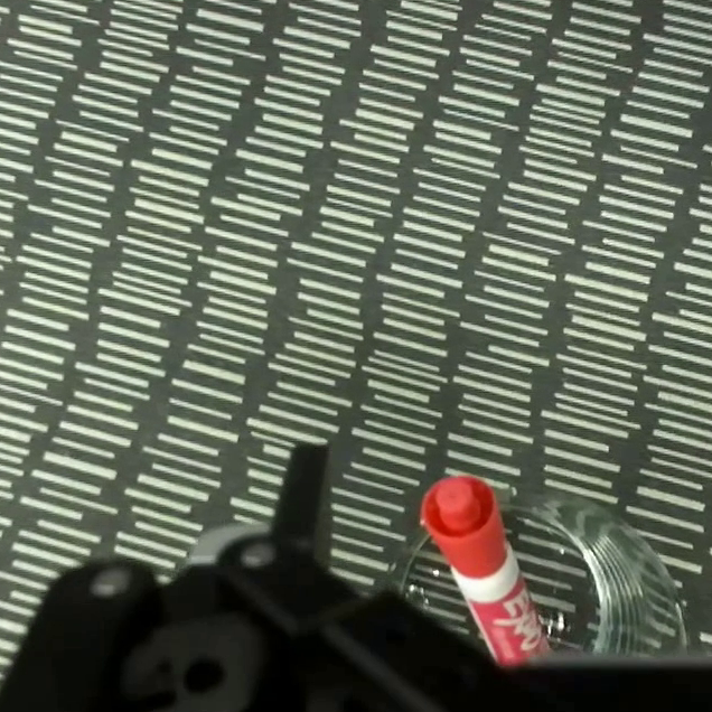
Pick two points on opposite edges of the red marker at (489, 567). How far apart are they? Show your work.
Real size: about 1.6 cm
Endpoints: (455, 581), (515, 557)
Size in the image = sqrt((515 - 455)^2 + (581 - 557)^2) = 65 px
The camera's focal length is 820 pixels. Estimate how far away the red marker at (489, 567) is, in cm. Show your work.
Depth = focal length * real size / size in the image = 820 * 1.6 / 65 = 20.2 cm
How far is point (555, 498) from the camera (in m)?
0.296
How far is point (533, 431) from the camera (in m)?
0.300
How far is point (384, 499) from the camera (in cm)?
29.8
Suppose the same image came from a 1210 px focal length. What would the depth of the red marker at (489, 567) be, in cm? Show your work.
Depth = focal length * real size / size in the image = 1210 * 1.6 / 65 = 29.8 cm
